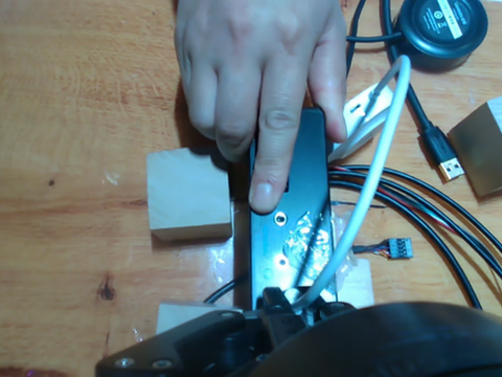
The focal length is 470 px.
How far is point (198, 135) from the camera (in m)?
0.340
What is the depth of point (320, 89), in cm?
25.0
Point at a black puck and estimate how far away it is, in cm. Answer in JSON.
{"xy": [443, 25], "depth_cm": 32.8}
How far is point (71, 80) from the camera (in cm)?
35.5
